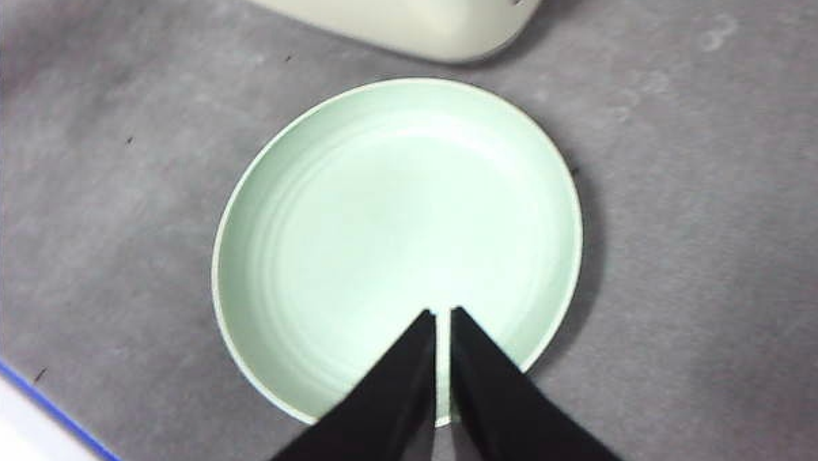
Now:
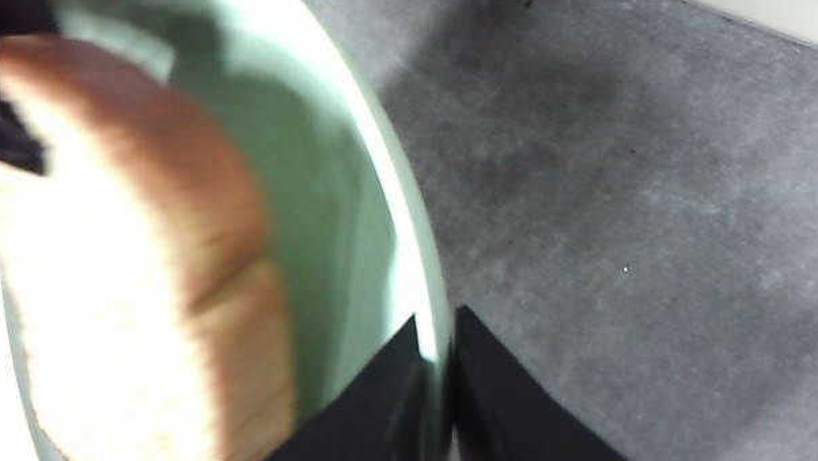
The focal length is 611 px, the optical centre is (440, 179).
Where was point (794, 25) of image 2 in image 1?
[417, 46]
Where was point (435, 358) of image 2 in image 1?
moved
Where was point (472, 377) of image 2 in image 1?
on the gripper
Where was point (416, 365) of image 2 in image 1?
on the gripper
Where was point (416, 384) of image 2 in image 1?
on the gripper
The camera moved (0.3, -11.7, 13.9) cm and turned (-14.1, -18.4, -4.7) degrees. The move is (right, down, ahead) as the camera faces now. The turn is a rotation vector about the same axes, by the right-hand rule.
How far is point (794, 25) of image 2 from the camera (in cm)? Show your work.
In image 1: (417, 46)
Lens distortion: small
With the camera's turn undone = (417, 46) rotated by (14.1, 18.4, 4.7) degrees = (646, -129)
Disparity in y = -129 - 25 = -154 px
Pixels from centre = -129 - 179 = -308 px
Depth = (focal length × move down - pixels from centre × move ahead) / disparity = (611 × (-11.7) - (-308) × 13.9) / (-154) = (-7148.7 - (-4281.2)) / (-154) = -2867.5 / (-154) = 18.6 cm
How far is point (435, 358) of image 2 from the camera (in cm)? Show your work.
In image 1: it moved, so can't triangulate
Depth by eye ≈ 9.6 cm
